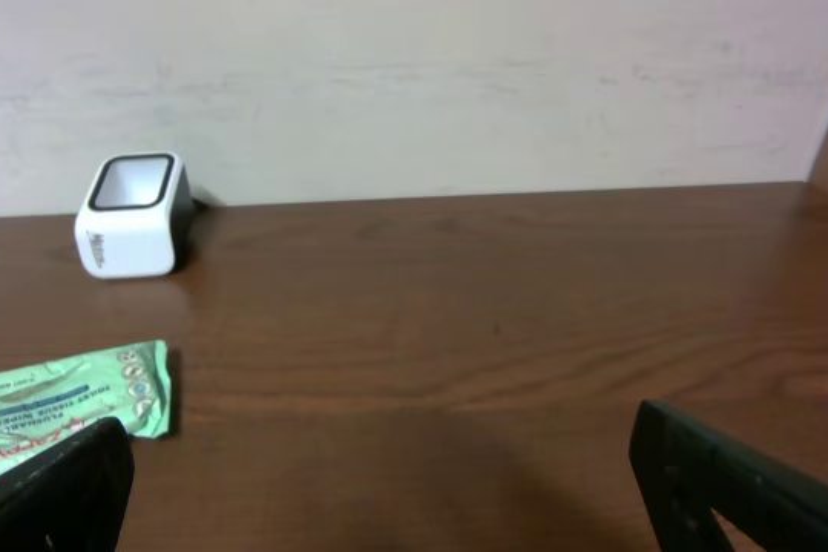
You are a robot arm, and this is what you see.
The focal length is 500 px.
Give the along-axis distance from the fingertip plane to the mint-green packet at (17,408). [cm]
about 15.5cm
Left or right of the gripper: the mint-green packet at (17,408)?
left
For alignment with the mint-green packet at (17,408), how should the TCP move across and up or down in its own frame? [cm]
left 20.6cm; down 11.9cm
